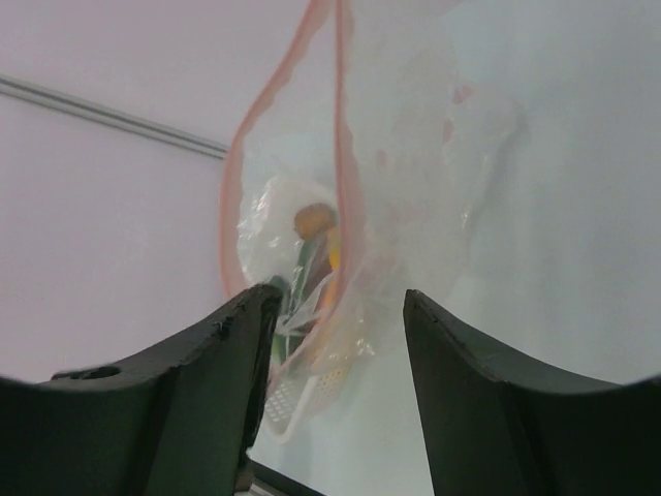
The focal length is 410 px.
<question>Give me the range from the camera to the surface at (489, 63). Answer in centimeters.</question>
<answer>Close to 51.1 centimetres.</answer>
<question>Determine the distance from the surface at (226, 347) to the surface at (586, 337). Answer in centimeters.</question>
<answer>I get 39.5 centimetres.</answer>
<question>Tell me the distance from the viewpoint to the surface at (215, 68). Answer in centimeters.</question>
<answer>Its depth is about 71.5 centimetres.</answer>
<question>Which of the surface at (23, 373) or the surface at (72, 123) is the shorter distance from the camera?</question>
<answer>Looks like the surface at (23, 373).</answer>
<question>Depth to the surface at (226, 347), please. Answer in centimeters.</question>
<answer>The surface at (226, 347) sits about 10.2 centimetres away.</answer>
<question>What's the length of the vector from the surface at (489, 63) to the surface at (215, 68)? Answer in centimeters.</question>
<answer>Around 46.1 centimetres.</answer>
